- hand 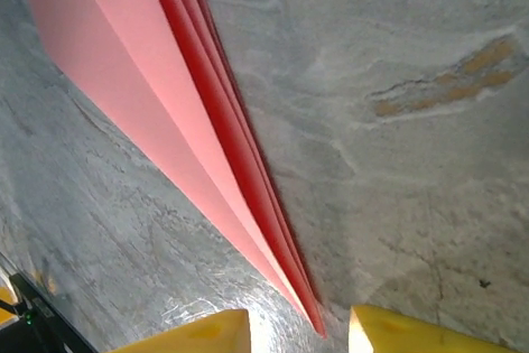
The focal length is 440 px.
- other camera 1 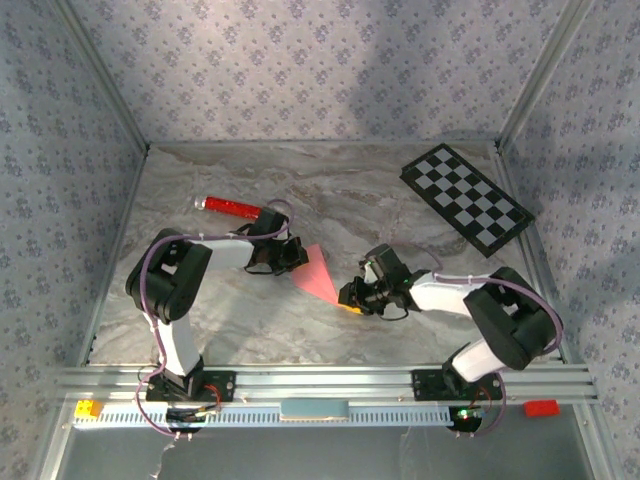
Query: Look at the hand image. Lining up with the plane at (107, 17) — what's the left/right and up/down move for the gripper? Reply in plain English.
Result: Move 5.3 centimeters to the left and 5.7 centimeters up to align with the plane at (107, 17).
